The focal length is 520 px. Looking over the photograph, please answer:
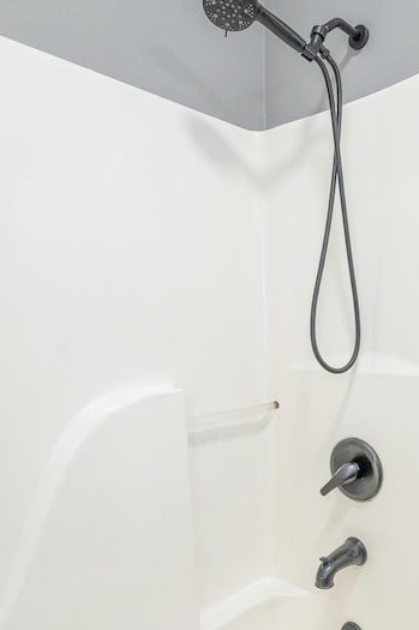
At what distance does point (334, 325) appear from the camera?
1459 mm

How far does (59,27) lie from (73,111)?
0.21 m

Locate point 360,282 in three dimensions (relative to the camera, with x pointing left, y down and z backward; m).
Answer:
(-0.41, -0.09, -1.38)

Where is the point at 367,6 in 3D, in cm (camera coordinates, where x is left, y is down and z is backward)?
(-44, -85, -143)

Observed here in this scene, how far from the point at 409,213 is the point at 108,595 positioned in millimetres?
1133

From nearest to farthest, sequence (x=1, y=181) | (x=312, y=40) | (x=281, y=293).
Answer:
(x=1, y=181), (x=312, y=40), (x=281, y=293)

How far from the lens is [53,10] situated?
4.09 feet

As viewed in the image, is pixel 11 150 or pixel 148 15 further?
pixel 148 15

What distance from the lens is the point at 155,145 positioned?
1.37m

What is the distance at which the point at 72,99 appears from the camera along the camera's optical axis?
1.22 m

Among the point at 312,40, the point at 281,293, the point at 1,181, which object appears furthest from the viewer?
the point at 281,293

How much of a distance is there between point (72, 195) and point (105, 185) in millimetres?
90

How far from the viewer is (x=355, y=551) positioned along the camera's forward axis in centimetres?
133

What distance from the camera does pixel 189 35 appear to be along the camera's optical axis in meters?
1.51

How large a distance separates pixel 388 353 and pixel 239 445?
1.71 feet

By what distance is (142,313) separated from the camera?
132 centimetres

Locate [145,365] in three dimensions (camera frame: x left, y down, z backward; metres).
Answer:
(0.15, 0.13, -1.32)

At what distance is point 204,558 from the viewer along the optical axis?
1.42m

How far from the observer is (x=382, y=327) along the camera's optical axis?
4.35 feet

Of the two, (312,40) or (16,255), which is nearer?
(16,255)

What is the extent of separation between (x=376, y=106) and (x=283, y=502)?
1.16 m

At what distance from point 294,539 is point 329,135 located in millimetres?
1191

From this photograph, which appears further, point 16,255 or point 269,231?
point 269,231
